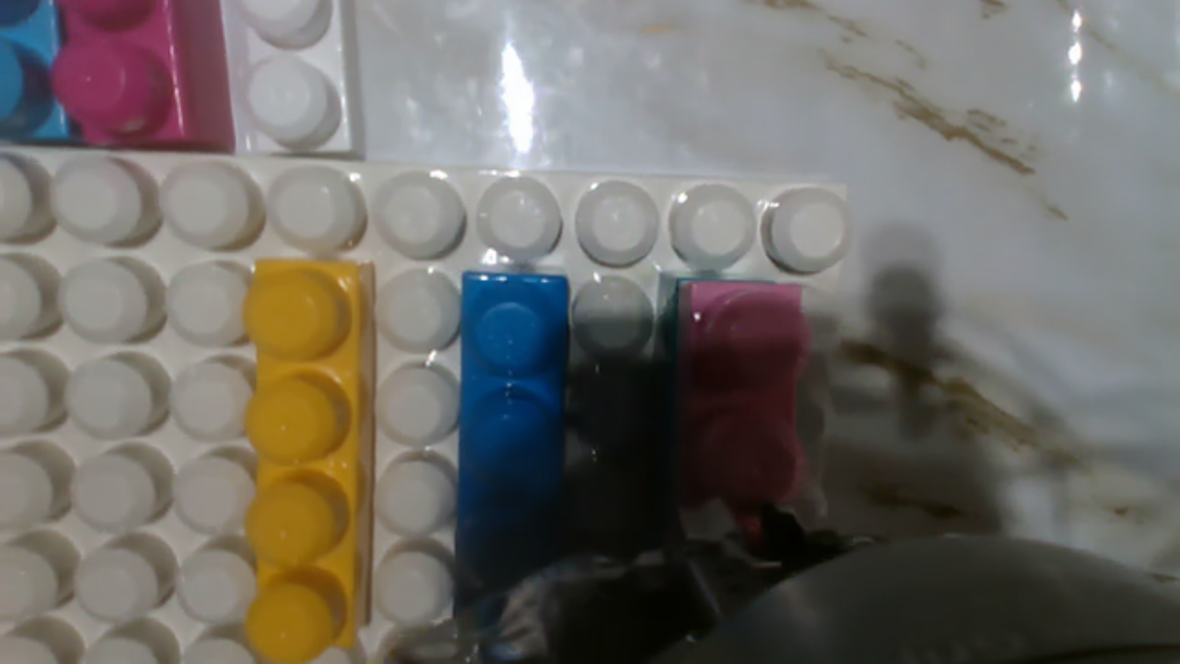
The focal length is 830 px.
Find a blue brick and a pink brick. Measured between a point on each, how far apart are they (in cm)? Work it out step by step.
Blue brick: at (513, 303), depth ≈ 24.3 cm
Pink brick: at (141, 76), depth ≈ 23.9 cm
Gap in the image plane ≈ 12.4 cm
Depth gap = 24.3 - 23.9 = 0.4 cm
Total distance = sqrt(gap in the image plane^2 + depth gap^2) = sqrt(12.4^2 + 0.4^2) = 12.4 cm
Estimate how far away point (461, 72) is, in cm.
29.5
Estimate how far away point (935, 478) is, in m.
0.329
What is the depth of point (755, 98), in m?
0.303
